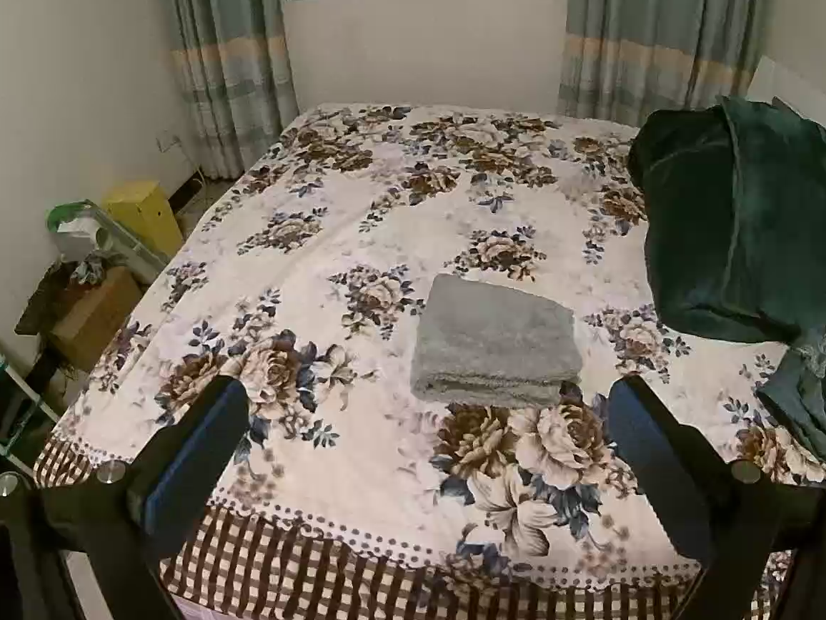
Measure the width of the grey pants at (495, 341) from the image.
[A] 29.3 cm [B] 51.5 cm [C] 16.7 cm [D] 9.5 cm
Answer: [A]
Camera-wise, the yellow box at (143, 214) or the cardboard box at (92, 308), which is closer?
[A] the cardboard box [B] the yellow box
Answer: [A]
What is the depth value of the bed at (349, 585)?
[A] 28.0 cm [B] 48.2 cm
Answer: [B]
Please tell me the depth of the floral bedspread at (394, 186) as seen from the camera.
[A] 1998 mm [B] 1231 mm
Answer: [B]
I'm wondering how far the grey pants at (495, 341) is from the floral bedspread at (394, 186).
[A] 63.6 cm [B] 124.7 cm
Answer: [A]
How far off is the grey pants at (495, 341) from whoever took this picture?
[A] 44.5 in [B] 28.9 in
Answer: [B]
